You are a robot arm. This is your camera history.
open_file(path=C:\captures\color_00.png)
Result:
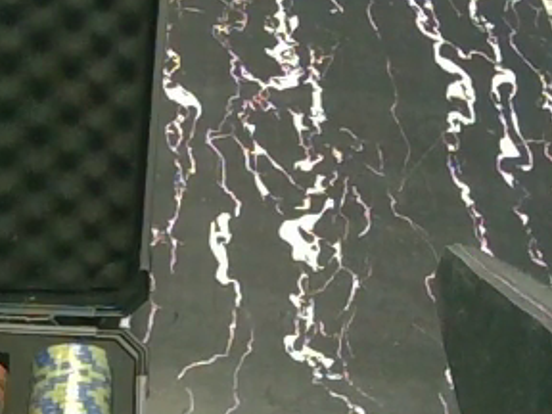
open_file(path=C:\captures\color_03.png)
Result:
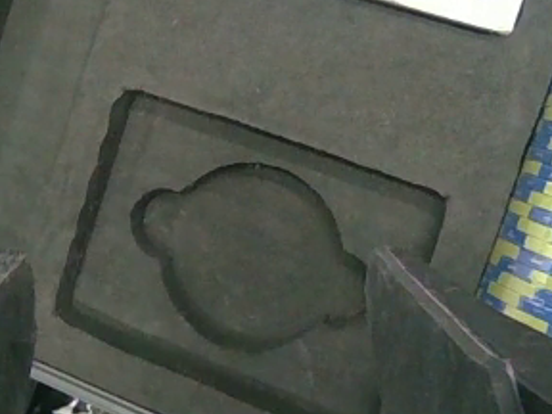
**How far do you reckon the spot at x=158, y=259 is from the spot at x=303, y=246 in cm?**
4.1

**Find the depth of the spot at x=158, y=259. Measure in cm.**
23.5

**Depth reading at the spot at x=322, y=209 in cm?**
22.9

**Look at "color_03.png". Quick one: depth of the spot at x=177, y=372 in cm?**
22.3

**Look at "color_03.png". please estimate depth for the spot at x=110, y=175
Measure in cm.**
23.4

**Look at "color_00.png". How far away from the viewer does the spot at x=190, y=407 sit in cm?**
46.9

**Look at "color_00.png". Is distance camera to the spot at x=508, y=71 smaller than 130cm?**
yes

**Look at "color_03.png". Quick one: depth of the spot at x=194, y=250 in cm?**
23.7

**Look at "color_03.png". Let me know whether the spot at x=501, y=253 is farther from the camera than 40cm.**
no

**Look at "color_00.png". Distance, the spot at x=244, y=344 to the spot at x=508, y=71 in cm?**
33.7

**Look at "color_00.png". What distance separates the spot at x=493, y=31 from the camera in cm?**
71.0

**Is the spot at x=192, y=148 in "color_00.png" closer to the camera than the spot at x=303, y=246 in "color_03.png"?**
no

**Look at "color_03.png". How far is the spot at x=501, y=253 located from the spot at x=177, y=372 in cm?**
8.8

